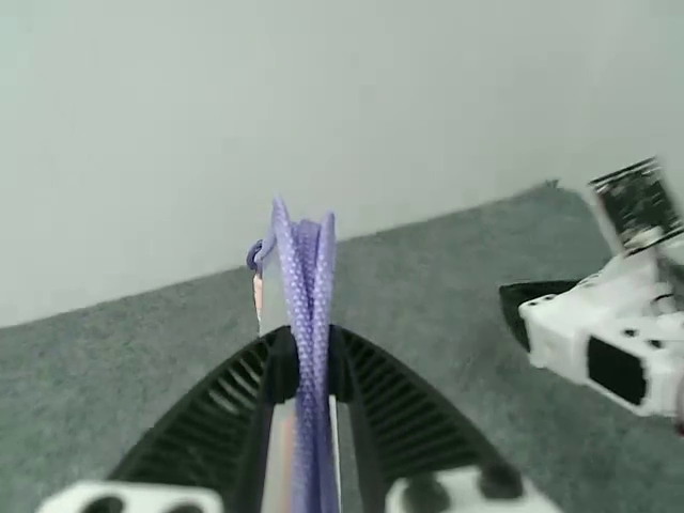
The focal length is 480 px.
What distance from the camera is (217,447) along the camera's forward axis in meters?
0.084

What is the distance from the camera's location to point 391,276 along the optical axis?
0.499 metres

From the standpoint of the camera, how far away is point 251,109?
525 mm

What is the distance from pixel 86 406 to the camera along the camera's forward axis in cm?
43.3

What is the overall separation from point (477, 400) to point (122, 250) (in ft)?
1.323

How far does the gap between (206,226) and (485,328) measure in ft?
1.098

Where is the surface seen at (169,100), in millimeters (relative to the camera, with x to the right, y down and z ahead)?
(-159, -147, 477)

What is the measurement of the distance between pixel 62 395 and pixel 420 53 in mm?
510

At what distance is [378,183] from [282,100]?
179 millimetres

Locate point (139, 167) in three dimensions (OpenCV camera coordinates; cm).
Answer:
(-19.9, -8.7, 50.4)

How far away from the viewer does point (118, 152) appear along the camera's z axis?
48.4 centimetres

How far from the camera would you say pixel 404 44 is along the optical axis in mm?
547

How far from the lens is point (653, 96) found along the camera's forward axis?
700mm

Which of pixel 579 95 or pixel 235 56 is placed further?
pixel 579 95

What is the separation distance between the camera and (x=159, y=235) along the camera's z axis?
55.8cm

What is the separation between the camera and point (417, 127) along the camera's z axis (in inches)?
24.84

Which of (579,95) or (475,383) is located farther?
(579,95)

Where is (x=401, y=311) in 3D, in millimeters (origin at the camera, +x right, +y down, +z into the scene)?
(67, 59, 471)

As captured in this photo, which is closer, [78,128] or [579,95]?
[78,128]

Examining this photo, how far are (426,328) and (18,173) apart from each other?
0.411 metres

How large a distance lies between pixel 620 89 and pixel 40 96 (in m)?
0.723
